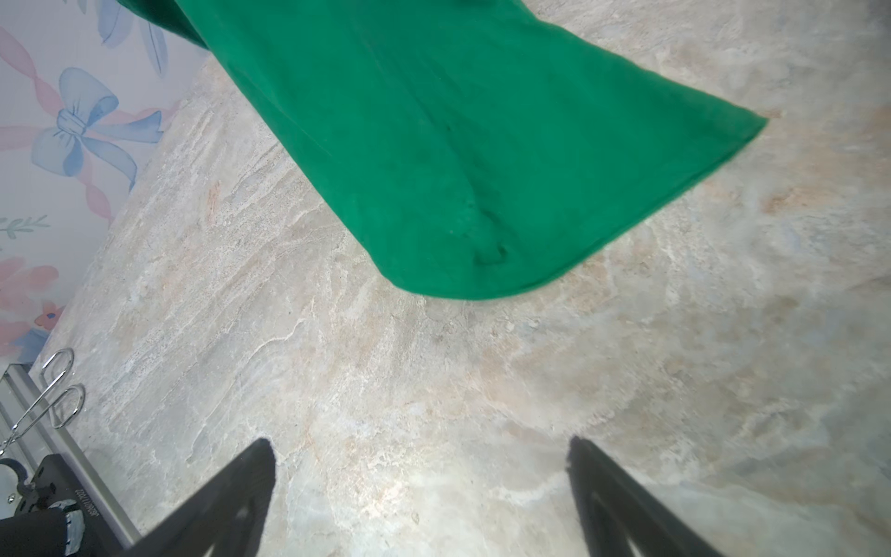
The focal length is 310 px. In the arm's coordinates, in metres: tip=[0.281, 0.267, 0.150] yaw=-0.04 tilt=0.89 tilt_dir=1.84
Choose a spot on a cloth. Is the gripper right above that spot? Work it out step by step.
Cloth: pixel (487, 144)
Where the gripper would land: (494, 424)
Error right in the picture ≈ 0.014 m (measured in the arm's xy plane; from this camera angle, the point appears left of the landing spot)
Error up in the picture ≈ 0.212 m
Picture right, in the arm's axes = (cos(yaw), sin(yaw)) = (cos(-0.04), sin(-0.04)) = (0.999, -0.040)
Picture up, in the arm's axes = (-sin(yaw), cos(yaw)) = (0.040, 0.999)
Move = error right · picture right + error up · picture up = 0.014 · (0.999, -0.040) + 0.212 · (0.040, 0.999) = (0.022, 0.211) m
New position = tip + move = (0.281, 0.267) + (0.022, 0.211) = (0.303, 0.478) m
Length of the move = √(0.022² + 0.211²) = 0.212 m
Lined up (within 0.02 m)? 0.212 ≥ 0.02, so no
